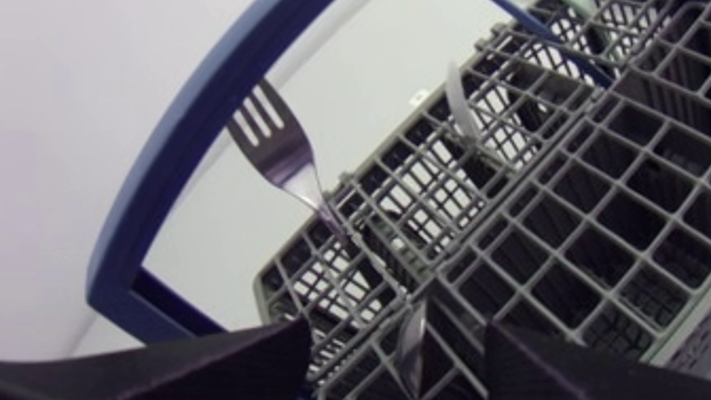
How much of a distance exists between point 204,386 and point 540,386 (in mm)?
51

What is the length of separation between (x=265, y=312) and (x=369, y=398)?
67 mm

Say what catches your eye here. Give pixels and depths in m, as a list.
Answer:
- fork (276, 147): 0.189 m
- blue-handled utensil (513, 9): 0.173 m

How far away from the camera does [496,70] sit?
0.20 metres

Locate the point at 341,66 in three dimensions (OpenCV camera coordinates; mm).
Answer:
(-19, -159, 561)

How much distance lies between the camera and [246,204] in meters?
0.51

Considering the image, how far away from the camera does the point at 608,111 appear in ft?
0.47

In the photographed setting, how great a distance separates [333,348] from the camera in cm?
17.0

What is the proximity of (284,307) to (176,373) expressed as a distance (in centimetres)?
13.6

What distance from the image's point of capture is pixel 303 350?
0.366 ft

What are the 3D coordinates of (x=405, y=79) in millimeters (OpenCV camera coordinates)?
(47, -119, 460)

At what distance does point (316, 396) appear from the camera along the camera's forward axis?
0.15m

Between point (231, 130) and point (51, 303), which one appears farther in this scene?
point (51, 303)

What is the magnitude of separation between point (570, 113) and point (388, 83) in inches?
13.27

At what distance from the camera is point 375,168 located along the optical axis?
0.20m

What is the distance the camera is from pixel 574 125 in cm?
14.7

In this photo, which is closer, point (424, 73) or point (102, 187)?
point (424, 73)

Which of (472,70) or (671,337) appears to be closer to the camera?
(671,337)
